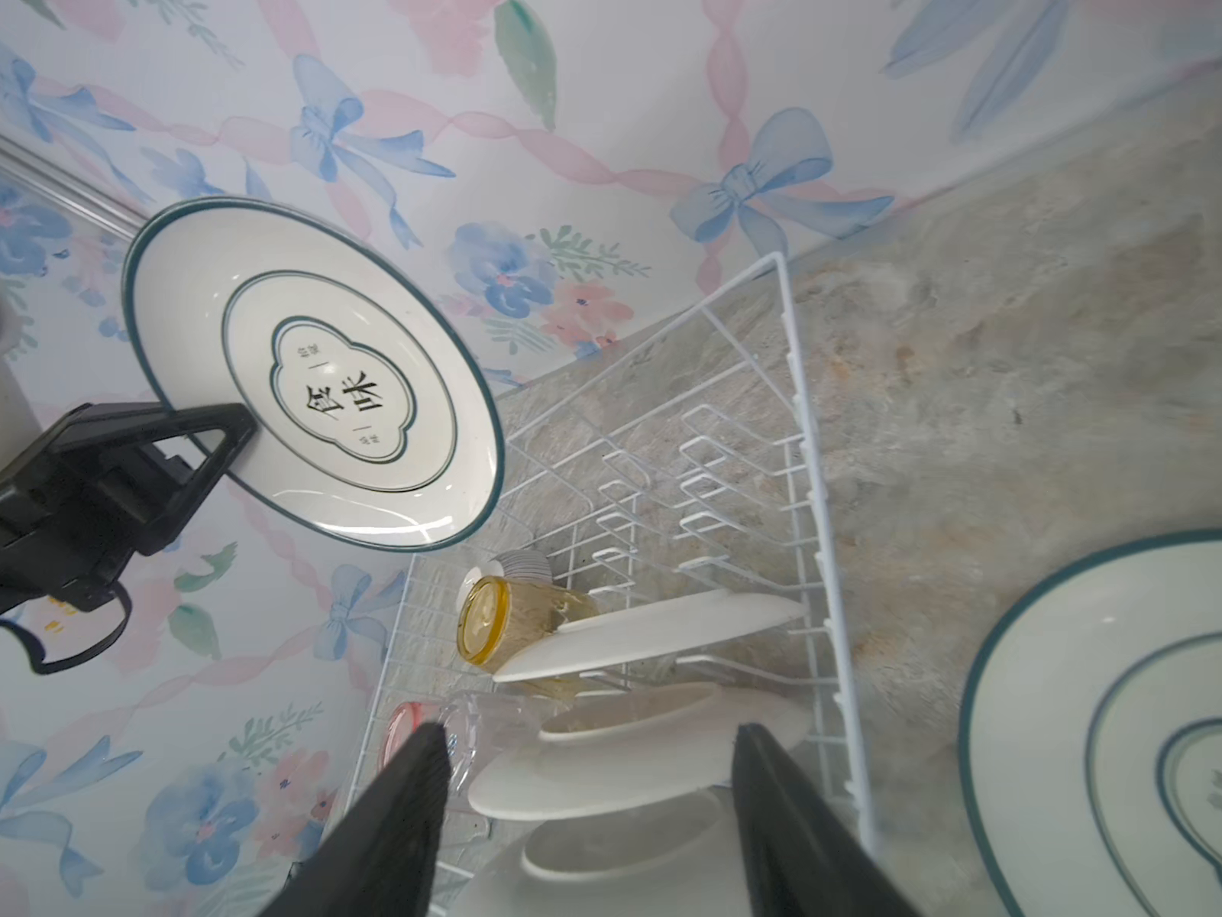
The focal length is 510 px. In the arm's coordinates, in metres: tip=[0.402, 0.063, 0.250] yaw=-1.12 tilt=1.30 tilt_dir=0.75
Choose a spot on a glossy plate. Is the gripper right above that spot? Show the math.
Glossy plate: pixel (273, 316)
Where the gripper would land: (969, 841)
Offset right in the picture ~ -0.115 m
Offset up in the picture ~ 0.170 m
Picture right, in the arm's axes = (cos(yaw), sin(yaw)) = (cos(-1.12), sin(-1.12)) = (0.436, -0.900)
Picture up, in the arm's axes = (-sin(yaw), cos(yaw)) = (0.900, 0.436)
Move = offset right * picture right + offset up * picture up = -0.115 * (0.436, -0.900) + 0.170 * (0.900, 0.436) = (0.103, 0.178) m
Target = tip + move = (0.402, 0.063) + (0.103, 0.178) = (0.505, 0.241) m
Length of the move = sqrt(0.103**2 + 0.178**2) = 0.206 m
Lined up (within 0.02 m)? 0.206 >= 0.02, so no
